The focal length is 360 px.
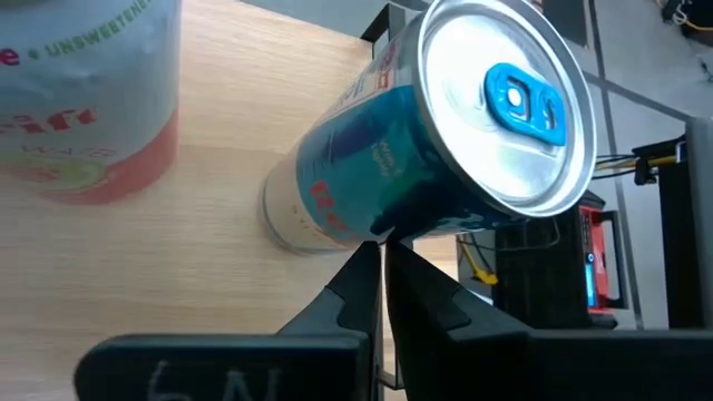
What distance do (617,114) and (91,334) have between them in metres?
2.95

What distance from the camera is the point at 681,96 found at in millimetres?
2853

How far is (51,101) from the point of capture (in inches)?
2.62

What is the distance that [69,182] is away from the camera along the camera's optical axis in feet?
0.36

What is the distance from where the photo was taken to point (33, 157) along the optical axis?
86 mm

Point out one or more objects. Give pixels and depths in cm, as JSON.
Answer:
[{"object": "blue can", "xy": [435, 157], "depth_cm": 7.5}, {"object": "pale can", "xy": [84, 101], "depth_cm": 7.1}]

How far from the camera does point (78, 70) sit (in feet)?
0.21

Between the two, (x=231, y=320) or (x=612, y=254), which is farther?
(x=612, y=254)

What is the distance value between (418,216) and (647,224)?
2460 mm

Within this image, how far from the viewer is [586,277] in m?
1.25

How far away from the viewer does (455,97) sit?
0.08m

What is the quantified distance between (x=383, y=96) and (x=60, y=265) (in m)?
0.14

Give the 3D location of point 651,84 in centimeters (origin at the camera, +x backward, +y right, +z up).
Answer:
(-265.8, 219.8, 84.1)

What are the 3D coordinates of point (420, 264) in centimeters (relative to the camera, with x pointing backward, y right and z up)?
(-8.7, 1.6, -1.6)

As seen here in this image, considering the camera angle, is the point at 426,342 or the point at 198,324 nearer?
the point at 426,342

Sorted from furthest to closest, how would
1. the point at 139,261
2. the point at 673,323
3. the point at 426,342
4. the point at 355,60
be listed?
the point at 673,323, the point at 355,60, the point at 139,261, the point at 426,342

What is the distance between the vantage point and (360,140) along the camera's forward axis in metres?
0.09

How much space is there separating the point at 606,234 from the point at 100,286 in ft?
5.19
